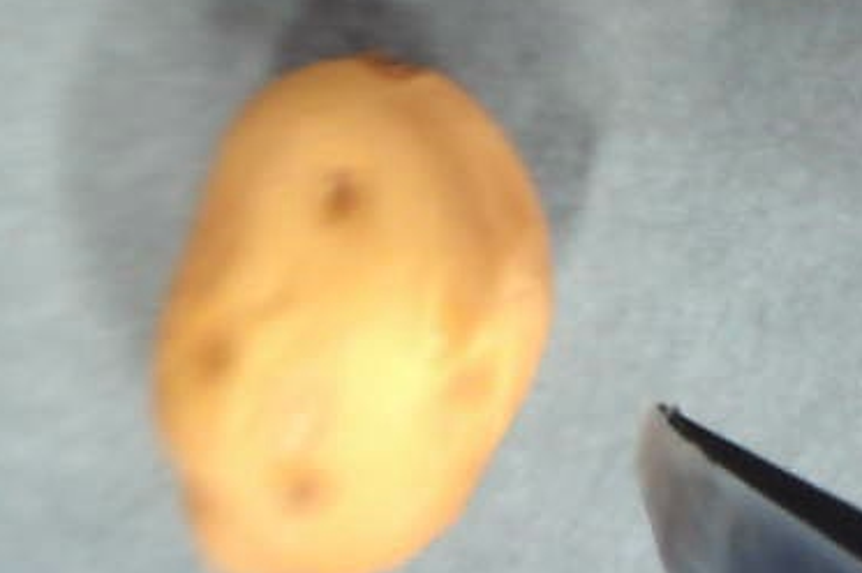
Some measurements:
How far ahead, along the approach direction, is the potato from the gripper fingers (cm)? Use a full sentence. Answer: Along the tool axis, the potato sits beyond the tool tip by 2.9 cm.
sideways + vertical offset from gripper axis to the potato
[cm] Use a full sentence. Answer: The sideways and vertical offset from the gripper's axis to the potato is 0.9 cm to the right and 0.1 cm up.
